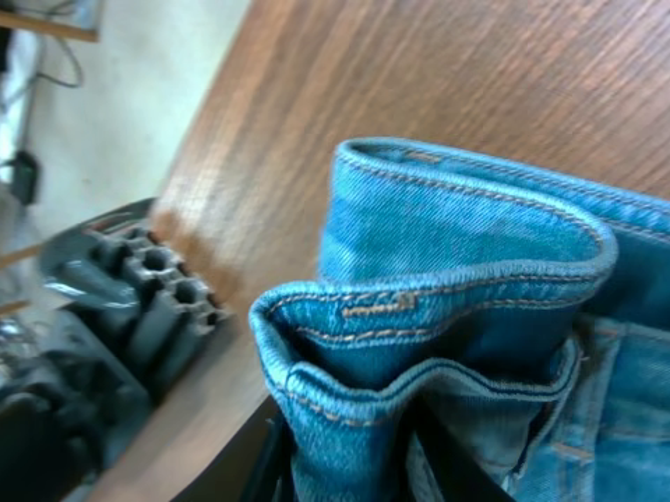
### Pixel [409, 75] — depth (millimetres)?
134 mm.

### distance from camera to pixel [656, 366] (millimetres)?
116 mm.

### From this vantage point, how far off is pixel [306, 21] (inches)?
5.6 in.

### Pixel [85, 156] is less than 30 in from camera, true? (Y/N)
N.

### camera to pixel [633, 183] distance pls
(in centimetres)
11.7 cm.

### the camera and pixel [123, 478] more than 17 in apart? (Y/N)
N.

